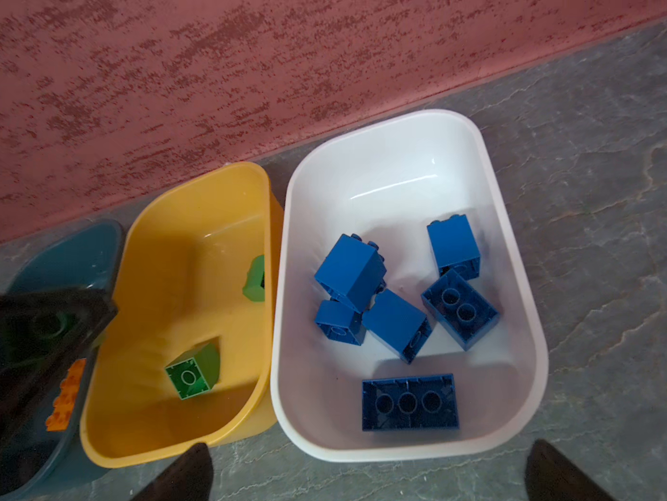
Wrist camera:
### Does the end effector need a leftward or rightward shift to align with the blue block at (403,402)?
I'm going with right.

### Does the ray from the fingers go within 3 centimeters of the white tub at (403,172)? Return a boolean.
false

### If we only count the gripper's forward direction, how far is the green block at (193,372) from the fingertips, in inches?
Still 6.2 inches.

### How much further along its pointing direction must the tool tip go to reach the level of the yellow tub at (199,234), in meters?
Roughly 0.298 meters.

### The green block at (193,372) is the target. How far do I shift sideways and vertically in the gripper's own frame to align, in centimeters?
The sideways and vertical offset from the gripper's axis to the green block at (193,372) is 14.6 centimeters to the left and 10.7 centimeters down.

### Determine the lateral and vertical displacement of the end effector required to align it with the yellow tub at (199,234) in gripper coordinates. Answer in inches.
The sideways and vertical offset from the gripper's axis to the yellow tub at (199,234) is 7.4 inches to the left and 1.5 inches down.

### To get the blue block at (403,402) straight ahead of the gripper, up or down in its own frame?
To aim directly at the blue block at (403,402), the end effector must shift, in its own frame, down.

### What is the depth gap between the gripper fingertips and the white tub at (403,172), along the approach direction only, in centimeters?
I'd say 26.4 centimeters.

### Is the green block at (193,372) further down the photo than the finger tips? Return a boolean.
False.

